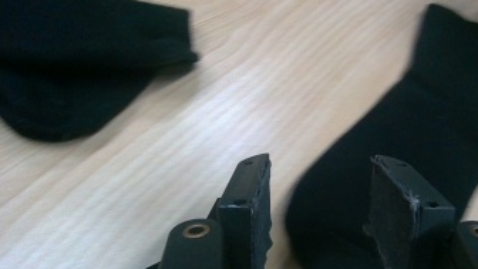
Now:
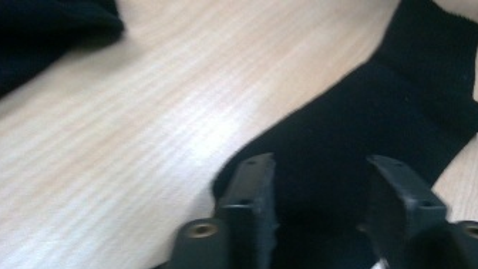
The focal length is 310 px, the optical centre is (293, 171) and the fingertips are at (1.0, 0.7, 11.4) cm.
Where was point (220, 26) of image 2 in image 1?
[280, 52]
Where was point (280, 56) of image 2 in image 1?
[336, 82]
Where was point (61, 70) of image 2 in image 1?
[146, 99]
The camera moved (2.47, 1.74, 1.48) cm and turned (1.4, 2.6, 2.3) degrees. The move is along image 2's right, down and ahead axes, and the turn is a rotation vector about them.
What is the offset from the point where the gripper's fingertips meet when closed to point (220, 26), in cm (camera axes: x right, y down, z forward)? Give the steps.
Match in image 1: (280, 52)
Lens distortion: small
Corrected for the turn = (280, 52) rotated by (-1.4, -2.6, -2.3) degrees = (261, 61)
Shift in x = 261 - 220 = 41 px
Pixels from centre = 261 - 293 = -32 px
Depth = (focal length · move right - pixels from centre · move ahead) / shift = (310 · 2.47 - (-32) · 1.48) / 41 = (765.7 - (-47.36)) / 41 = 813.06 / 41 = 19.8 cm
Right of the camera = (x - centre x) · depth / focal length = (220 - 293) · 19.8 / 310 = -4.7 cm
Down from the camera = (y - centre y) · depth / focal length = (26 - 171) · 19.8 / 310 = -9.3 cm
From the fingertips = (right, down, depth) - fingertips = (-4.7, -9.3, 19.8) - (1.0, 0.7, 11.4) = (-5.7, -10.0, 8.4) cm
Between the fingers? no
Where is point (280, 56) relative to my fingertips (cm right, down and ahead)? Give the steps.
Match in image 1: (336, 82)
Lens distortion: small
Corrected for the turn = (336, 82) rotated by (-1.4, -2.6, -2.3) degrees = (318, 89)
Shift in x = 318 - 280 = 38 px
Pixels from centre = 318 - 293 = 25 px
Depth = (focal length · move right - pixels from centre · move ahead) / shift = (310 · 2.47 - 25 · 1.48) / 38 = (765.7 - 37) / 38 = 728.7 / 38 = 19.2 cm
Right of the camera = (x - centre x) · depth / focal length = (280 - 293) · 19.2 / 310 = -0.8 cm
Down from the camera = (y - centre y) · depth / focal length = (56 - 171) · 19.2 / 310 = -7.1 cm
From the fingertips = (right, down, depth) - fingertips = (-0.8, -7.1, 19.2) - (1.0, 0.7, 11.4) = (-1.8, -7.8, 7.8) cm
Between the fingers? no
